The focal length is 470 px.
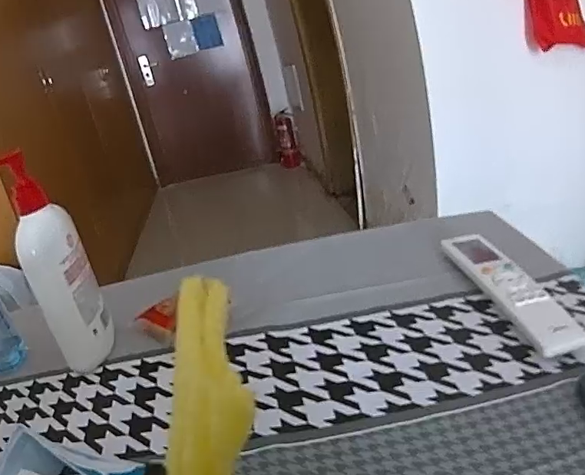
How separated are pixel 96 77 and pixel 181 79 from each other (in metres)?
1.00

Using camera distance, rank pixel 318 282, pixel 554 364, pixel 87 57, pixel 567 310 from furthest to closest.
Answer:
1. pixel 87 57
2. pixel 318 282
3. pixel 567 310
4. pixel 554 364

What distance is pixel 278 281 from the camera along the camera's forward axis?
18.43 inches

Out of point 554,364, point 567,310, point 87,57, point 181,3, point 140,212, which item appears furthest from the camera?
point 181,3

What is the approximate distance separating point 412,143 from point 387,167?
325 millimetres

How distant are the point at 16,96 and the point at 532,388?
1773 millimetres

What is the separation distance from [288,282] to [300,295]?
0.03 metres

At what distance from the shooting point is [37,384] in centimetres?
36.1

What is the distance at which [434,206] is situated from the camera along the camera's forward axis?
54.89 inches

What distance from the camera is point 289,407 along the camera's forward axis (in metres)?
0.30

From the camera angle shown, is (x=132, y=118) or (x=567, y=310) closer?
(x=567, y=310)

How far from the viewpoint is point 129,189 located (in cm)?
284.9

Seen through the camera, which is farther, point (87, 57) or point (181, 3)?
point (181, 3)

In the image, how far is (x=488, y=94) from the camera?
1265 mm

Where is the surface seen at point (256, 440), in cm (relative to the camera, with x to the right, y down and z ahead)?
(-2.0, 12.7, 27.6)

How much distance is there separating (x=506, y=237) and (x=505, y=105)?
0.97 meters

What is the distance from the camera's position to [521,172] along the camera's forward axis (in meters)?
1.37

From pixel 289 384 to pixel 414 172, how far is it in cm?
130.1

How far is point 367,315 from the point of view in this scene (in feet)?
1.29

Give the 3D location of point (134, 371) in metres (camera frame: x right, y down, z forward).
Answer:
(-0.130, 0.109, 0.361)

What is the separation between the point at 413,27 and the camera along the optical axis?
1.20 m

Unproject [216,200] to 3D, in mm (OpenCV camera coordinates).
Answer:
(-519, -260, 3248)

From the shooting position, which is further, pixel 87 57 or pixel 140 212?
pixel 140 212
